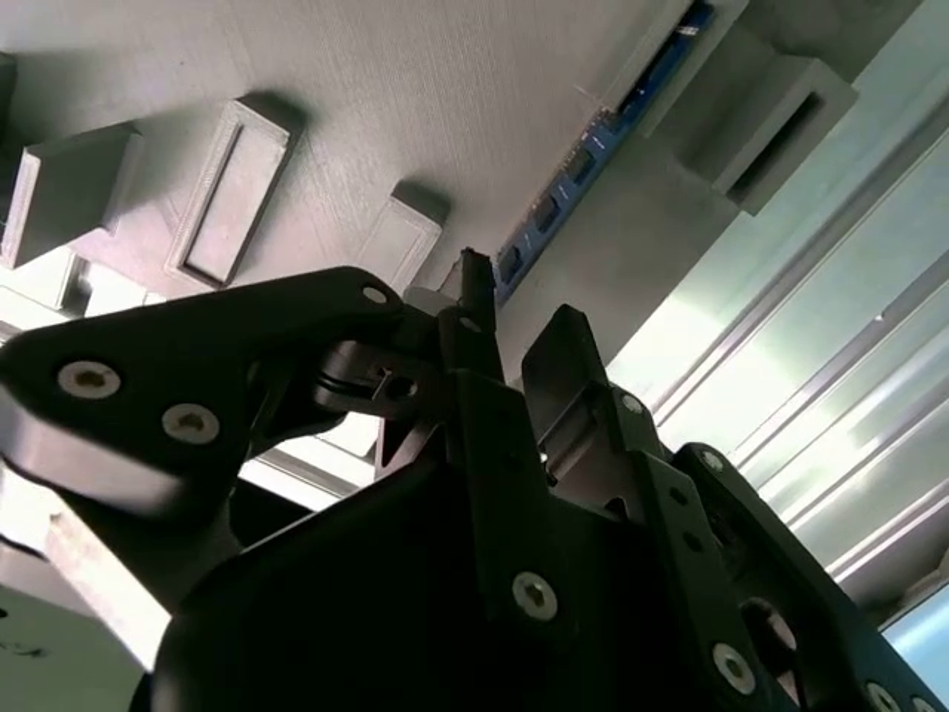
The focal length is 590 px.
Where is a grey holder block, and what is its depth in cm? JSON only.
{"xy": [258, 132], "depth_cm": 15.4}
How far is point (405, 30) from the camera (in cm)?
15.1
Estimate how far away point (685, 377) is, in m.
0.21
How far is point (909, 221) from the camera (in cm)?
17.9
